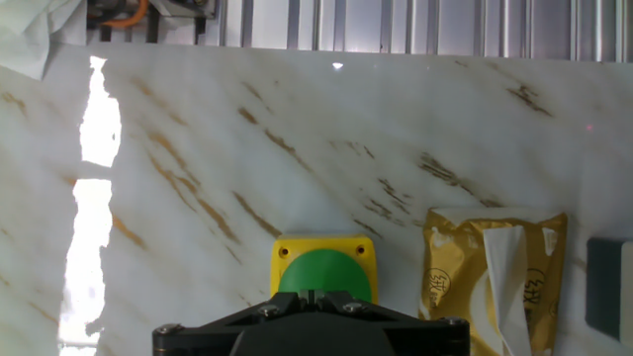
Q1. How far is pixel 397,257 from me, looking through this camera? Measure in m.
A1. 0.373

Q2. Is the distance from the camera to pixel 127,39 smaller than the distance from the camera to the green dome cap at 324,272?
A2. no

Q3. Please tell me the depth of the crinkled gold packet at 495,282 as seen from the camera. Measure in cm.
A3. 28.1

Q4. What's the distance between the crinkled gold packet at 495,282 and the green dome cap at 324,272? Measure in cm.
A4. 10.7

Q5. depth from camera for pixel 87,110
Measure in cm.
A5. 37.9

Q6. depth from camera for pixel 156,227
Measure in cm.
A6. 37.4

